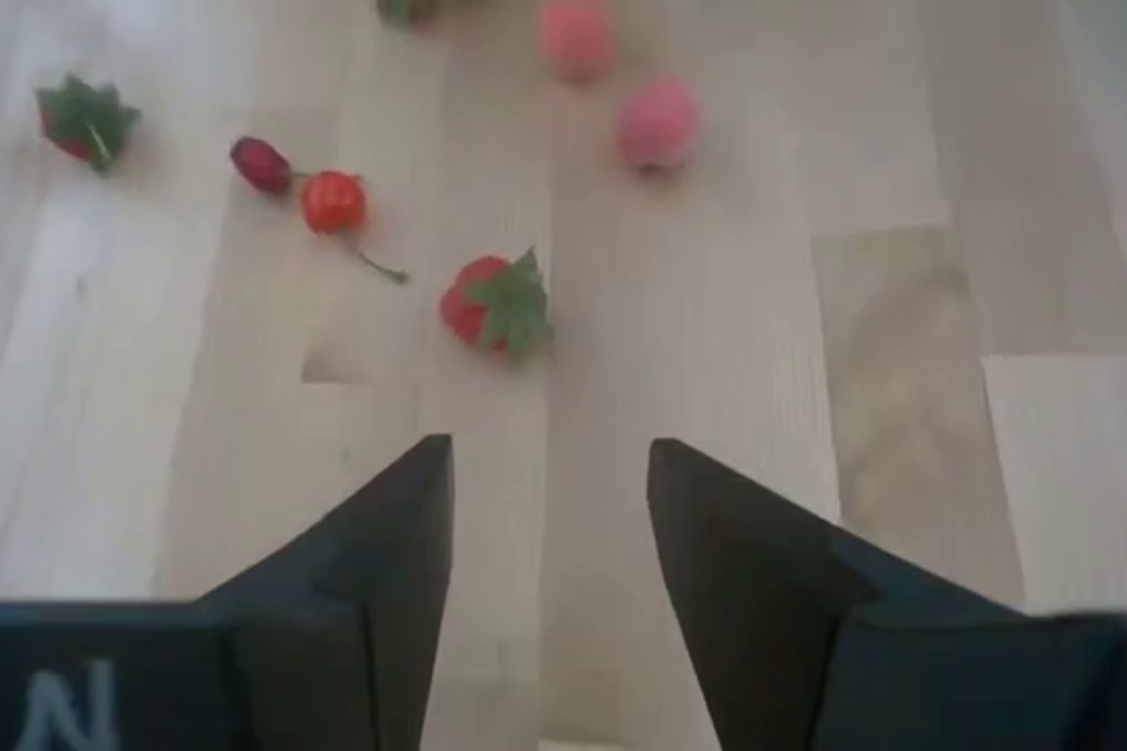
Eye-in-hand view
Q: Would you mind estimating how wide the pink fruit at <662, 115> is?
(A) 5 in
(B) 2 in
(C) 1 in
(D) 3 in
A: C
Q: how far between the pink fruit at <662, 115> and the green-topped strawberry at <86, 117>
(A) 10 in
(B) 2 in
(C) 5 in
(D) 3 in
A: A
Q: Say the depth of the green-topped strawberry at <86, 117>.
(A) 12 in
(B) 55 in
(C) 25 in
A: A
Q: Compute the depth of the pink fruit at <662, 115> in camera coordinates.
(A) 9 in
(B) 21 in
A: A
